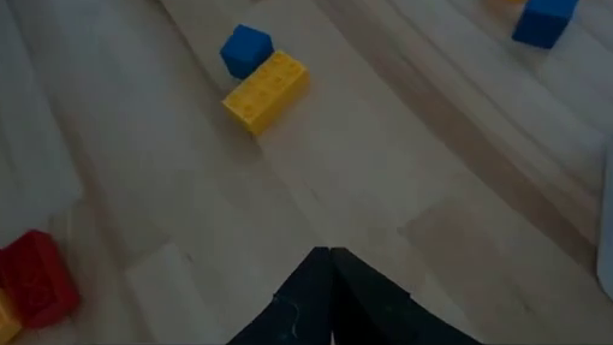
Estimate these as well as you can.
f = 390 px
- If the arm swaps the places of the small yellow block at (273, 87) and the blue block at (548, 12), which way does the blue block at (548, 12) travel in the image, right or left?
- left
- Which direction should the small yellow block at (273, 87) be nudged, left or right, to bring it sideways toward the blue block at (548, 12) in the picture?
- right
